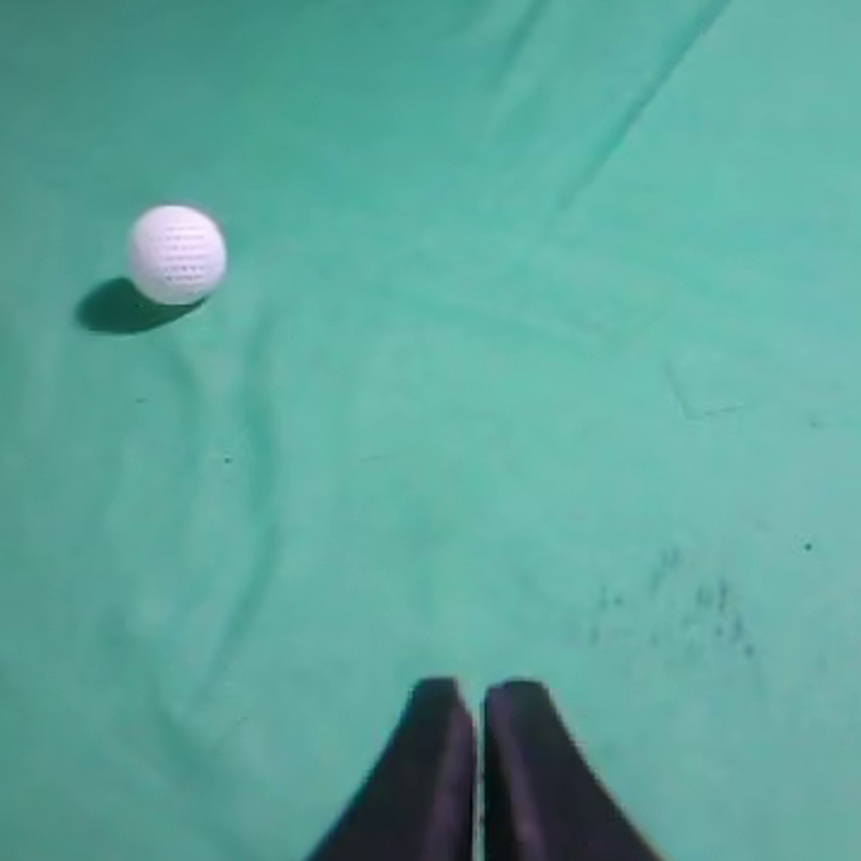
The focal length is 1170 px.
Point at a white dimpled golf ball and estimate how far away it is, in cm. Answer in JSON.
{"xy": [176, 243], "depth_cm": 47.7}
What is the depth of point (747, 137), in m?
0.537
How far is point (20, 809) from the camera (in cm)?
34.8
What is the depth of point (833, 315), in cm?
45.0
